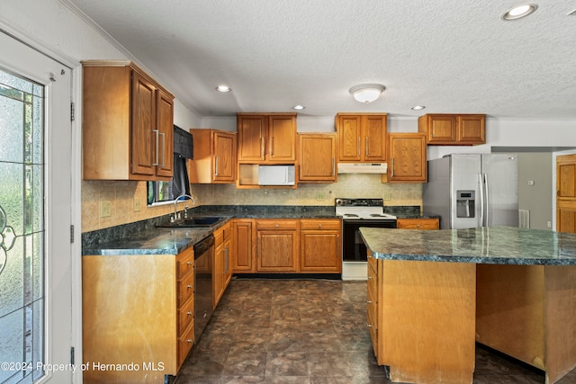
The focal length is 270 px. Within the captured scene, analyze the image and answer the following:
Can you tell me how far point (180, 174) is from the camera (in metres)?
3.37

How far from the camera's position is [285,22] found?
1827mm

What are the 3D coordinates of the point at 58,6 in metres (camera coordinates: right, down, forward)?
(-1.32, -1.07, 1.58)

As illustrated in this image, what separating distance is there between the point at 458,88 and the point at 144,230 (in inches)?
138

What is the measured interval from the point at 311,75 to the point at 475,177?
2.58 meters

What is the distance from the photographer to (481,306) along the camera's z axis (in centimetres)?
214

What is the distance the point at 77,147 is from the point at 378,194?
3.84 m

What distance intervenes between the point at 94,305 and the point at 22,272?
0.46 metres

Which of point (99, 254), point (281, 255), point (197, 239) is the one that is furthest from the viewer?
point (281, 255)

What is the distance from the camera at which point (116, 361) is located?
5.68 ft

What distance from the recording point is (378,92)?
2.92 meters

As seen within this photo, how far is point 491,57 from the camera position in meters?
2.28

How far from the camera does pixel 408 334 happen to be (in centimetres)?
179

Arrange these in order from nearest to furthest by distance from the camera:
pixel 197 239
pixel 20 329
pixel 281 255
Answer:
1. pixel 20 329
2. pixel 197 239
3. pixel 281 255

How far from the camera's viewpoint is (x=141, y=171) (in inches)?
73.7

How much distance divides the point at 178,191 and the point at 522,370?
351cm

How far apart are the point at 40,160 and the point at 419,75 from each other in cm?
303

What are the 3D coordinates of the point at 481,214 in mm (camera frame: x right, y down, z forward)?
(2540, 295, 3598)

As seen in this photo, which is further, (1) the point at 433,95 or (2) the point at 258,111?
(2) the point at 258,111

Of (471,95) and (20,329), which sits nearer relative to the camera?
(20,329)

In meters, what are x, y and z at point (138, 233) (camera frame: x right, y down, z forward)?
(-1.27, 0.35, 2.34)

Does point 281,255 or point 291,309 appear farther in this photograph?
point 281,255

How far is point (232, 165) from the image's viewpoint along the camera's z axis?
3980 mm
